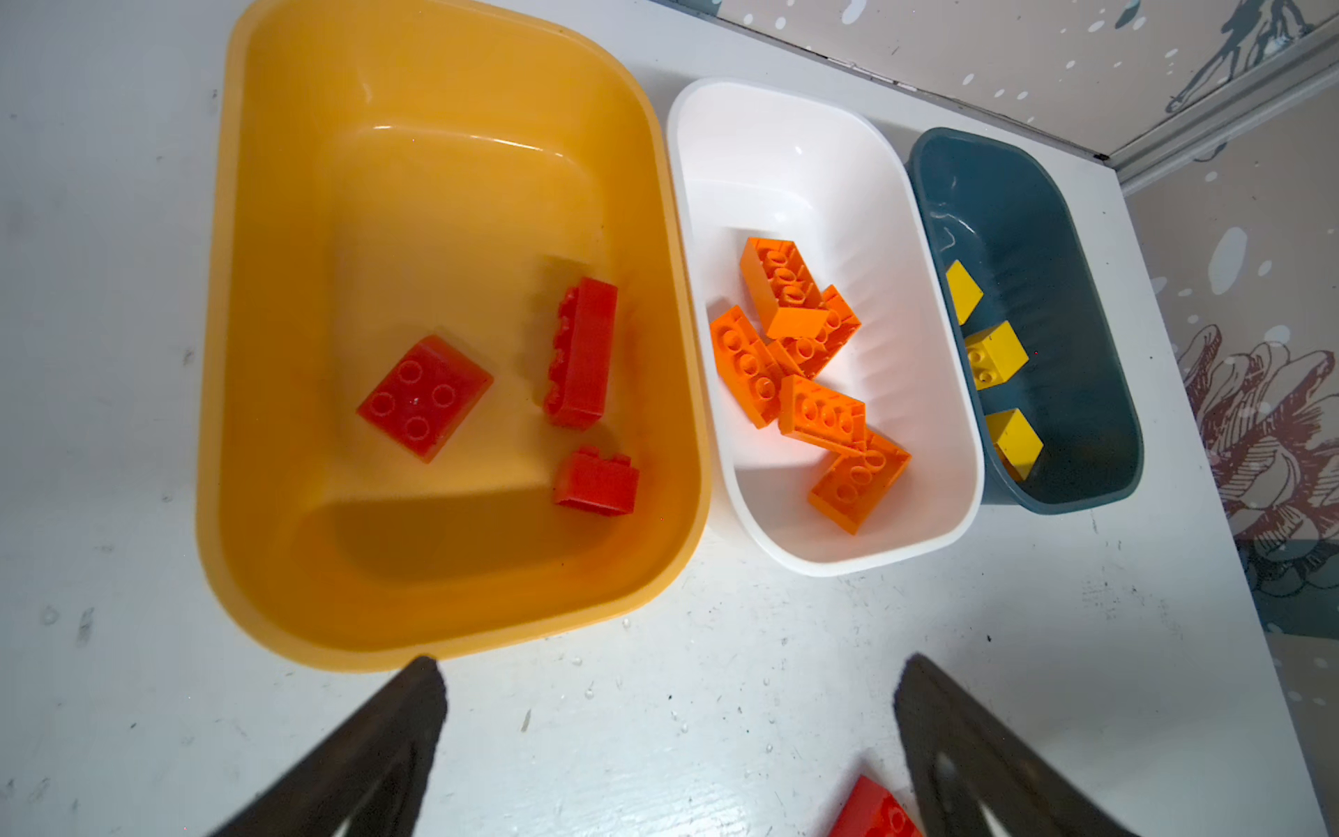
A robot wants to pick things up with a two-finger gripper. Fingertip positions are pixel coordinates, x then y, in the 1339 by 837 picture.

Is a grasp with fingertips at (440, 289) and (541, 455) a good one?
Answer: No

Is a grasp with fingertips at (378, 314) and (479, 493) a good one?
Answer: Yes

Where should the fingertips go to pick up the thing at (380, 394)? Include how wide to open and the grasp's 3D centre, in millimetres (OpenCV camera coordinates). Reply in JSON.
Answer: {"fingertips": [[377, 359], [483, 437]], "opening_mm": 55, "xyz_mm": [-107, -4, 214]}

